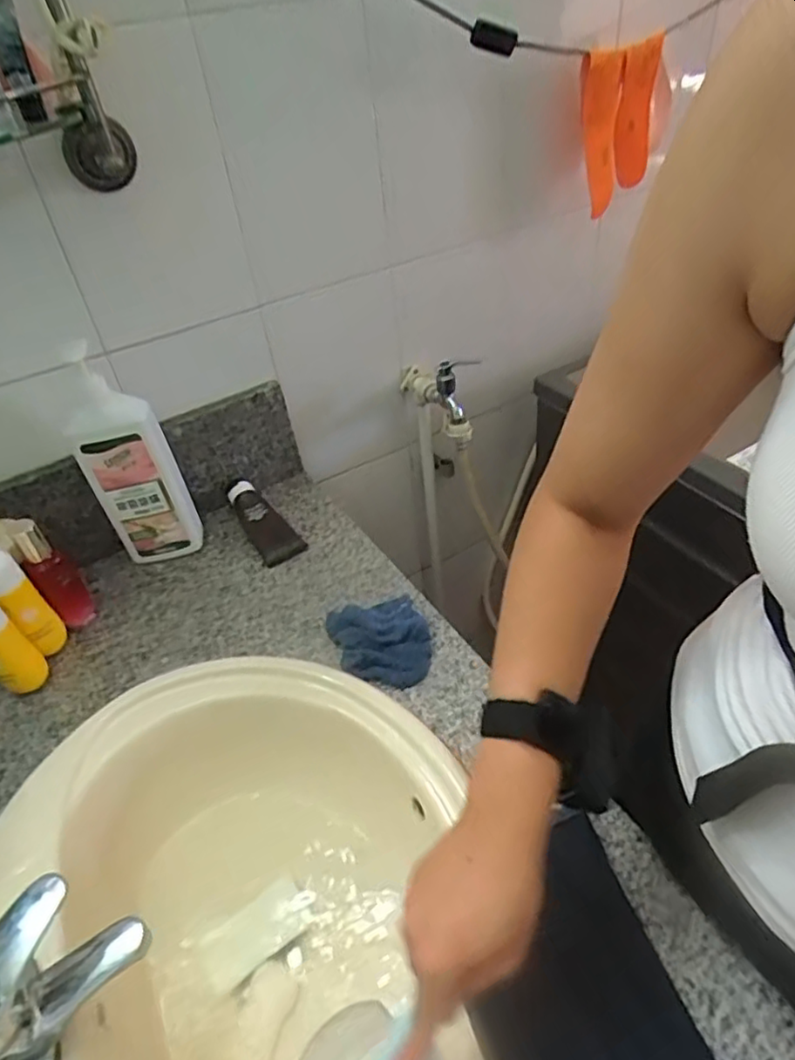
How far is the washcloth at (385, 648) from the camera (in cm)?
71.2
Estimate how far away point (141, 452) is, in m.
0.765
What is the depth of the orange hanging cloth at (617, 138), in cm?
92.6
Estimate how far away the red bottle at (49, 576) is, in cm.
74.9
